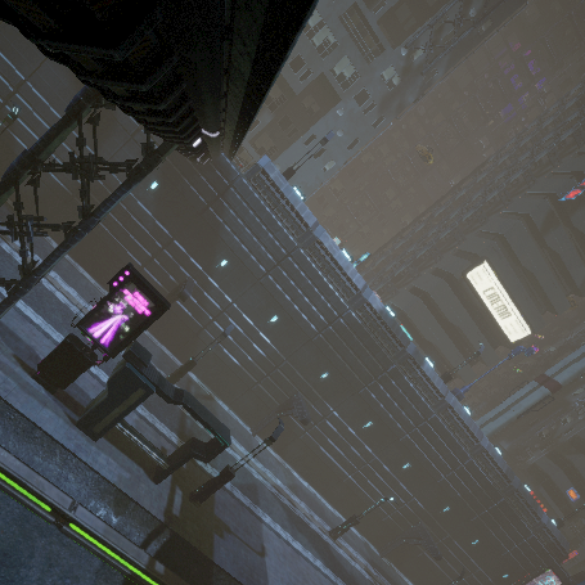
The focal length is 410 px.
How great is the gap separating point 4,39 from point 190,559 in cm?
2908

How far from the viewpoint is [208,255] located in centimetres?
2803

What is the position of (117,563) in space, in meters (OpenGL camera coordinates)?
(-6.30, -9.77, -13.47)

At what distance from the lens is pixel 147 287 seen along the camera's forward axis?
15.3 meters

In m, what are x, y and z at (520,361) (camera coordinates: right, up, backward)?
(31.32, -9.94, -59.82)

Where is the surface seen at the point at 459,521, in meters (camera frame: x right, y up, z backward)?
(15.31, -21.24, -37.85)

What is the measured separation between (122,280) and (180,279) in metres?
12.9

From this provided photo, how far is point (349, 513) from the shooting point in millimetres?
35632

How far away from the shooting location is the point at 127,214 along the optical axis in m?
26.3

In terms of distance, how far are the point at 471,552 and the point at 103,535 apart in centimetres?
3871

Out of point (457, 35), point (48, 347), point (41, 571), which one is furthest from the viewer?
point (457, 35)

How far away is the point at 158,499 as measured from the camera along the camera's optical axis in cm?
1647

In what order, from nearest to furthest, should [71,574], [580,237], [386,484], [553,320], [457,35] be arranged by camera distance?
[71,574], [386,484], [457,35], [580,237], [553,320]

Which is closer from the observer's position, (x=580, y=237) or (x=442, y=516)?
(x=442, y=516)

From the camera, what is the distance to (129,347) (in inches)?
621

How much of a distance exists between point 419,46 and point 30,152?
38398mm

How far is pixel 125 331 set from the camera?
15644 millimetres

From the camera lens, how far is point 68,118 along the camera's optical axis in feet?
42.2

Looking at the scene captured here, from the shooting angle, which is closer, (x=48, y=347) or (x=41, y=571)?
(x=41, y=571)

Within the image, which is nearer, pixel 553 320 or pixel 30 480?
pixel 30 480

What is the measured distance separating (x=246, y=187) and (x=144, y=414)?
15496 millimetres

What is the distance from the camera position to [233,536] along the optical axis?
62.8ft

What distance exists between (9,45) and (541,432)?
202 feet
